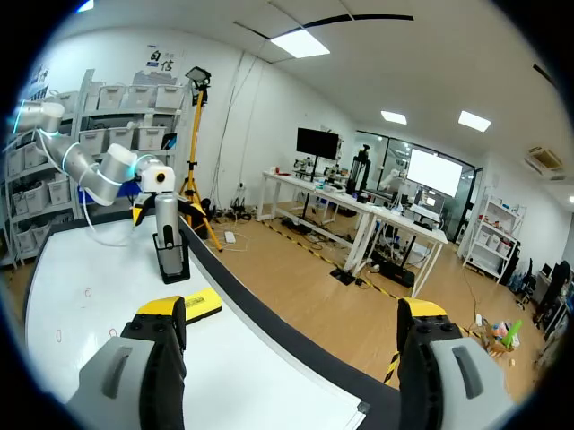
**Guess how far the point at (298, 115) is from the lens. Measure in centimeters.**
Around 337.1 cm.

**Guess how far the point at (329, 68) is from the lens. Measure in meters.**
Close to 2.294 m.

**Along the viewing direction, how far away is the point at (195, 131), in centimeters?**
It's roughly 157.9 cm from the lens.

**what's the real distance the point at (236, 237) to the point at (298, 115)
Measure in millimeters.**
Roughly 2703 mm.

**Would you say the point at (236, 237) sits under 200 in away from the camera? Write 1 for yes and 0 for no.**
1

